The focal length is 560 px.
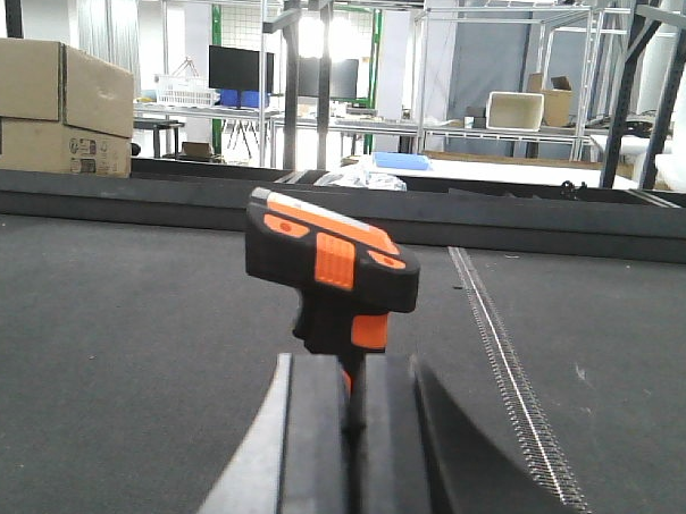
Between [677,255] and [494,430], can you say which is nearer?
[494,430]

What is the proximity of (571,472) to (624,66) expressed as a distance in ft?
5.591

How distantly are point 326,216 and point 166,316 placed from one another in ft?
1.142

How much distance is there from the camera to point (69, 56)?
0.951m

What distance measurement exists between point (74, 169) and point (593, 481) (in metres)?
0.949

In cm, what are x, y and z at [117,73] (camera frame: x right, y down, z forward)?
(-44.4, -36.4, 111.1)

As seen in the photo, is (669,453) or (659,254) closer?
(669,453)

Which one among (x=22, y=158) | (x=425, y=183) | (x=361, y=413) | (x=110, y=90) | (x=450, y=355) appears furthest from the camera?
(x=425, y=183)

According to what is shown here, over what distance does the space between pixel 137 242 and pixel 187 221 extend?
0.113 meters

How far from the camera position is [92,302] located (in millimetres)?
621

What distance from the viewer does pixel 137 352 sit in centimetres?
51.2

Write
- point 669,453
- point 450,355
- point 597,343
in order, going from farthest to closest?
point 597,343, point 450,355, point 669,453

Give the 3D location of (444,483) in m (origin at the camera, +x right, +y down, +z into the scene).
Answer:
(0.014, 0.032, 0.080)

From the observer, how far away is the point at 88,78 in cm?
101.0

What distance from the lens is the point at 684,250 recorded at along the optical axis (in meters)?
0.876

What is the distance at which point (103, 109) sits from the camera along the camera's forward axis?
1.075 meters

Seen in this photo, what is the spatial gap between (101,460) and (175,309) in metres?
0.257

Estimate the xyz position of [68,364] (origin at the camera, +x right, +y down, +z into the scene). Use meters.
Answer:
(-0.233, 0.092, 0.486)

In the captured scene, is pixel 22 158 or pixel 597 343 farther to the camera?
pixel 22 158

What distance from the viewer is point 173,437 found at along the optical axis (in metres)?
0.392

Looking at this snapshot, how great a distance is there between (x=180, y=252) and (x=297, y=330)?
536mm

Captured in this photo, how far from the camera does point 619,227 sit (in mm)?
877

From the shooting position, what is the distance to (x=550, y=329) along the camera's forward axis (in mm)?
606
